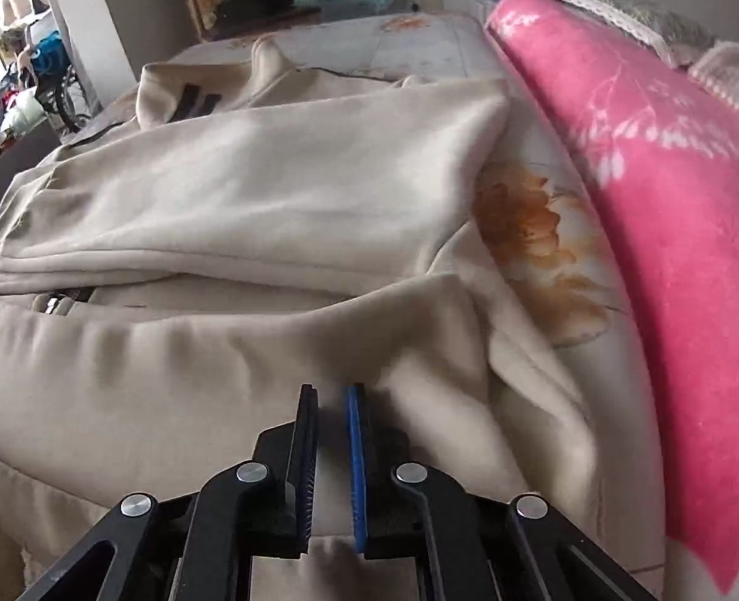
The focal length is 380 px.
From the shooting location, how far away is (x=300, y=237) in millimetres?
143

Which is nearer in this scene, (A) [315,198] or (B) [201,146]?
(A) [315,198]

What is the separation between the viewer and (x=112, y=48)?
109.3 cm

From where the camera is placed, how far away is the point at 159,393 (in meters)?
0.128

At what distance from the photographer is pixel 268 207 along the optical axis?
0.162 m

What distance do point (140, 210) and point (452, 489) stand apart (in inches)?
8.47

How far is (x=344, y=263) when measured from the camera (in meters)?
0.140

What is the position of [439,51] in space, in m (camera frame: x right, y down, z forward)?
(0.082, -0.269, 0.347)

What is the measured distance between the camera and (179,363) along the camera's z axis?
5.29 inches

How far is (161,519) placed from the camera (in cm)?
5.9

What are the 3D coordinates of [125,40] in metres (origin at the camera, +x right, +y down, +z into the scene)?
(-1.017, -1.134, 1.100)

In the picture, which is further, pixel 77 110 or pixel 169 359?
pixel 77 110

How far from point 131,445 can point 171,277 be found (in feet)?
0.265

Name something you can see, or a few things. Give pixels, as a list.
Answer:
- pink flowered blanket (692,248)

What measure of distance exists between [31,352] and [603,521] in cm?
25.4

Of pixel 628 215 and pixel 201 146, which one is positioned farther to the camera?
pixel 201 146

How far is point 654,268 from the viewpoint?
0.138 m

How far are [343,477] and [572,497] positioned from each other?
69mm
